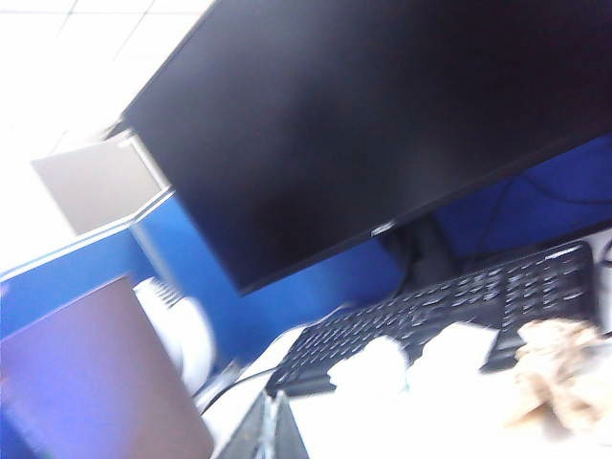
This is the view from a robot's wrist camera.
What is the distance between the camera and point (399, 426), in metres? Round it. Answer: about 0.40 m
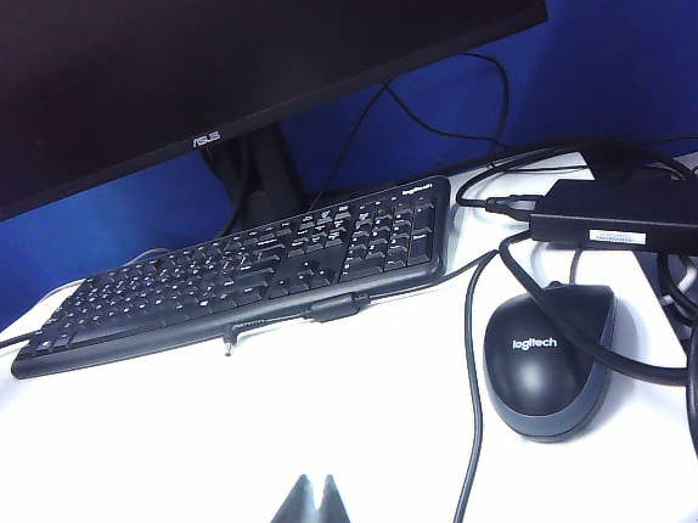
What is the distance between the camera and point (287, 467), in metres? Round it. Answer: about 0.30 m
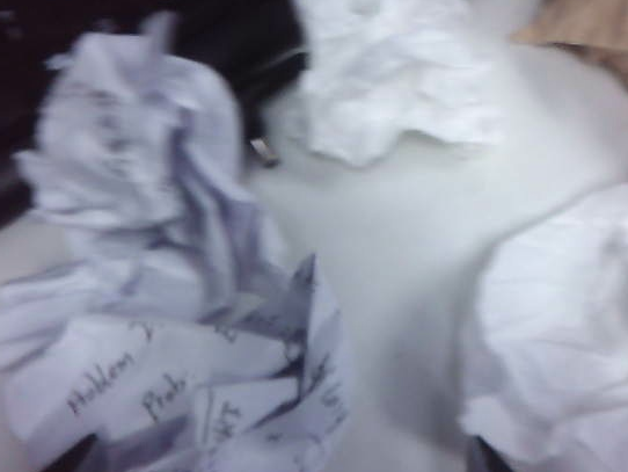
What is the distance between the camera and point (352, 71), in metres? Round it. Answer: about 0.16 m
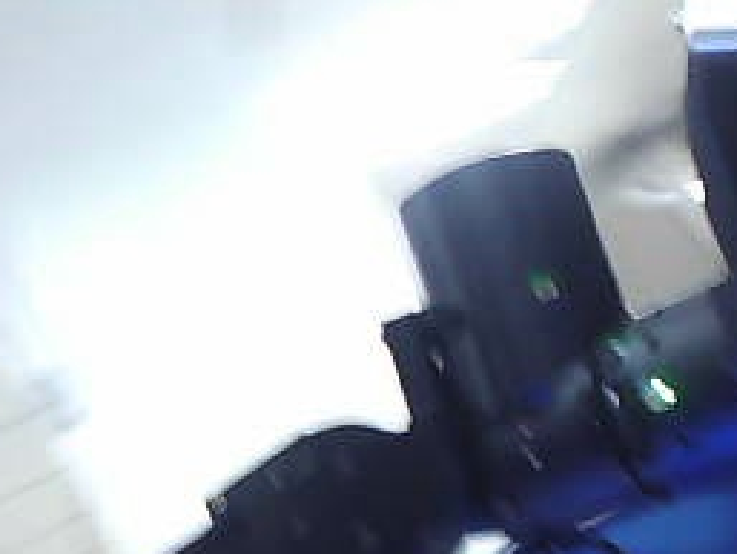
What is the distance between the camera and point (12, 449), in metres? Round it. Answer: about 3.68 m
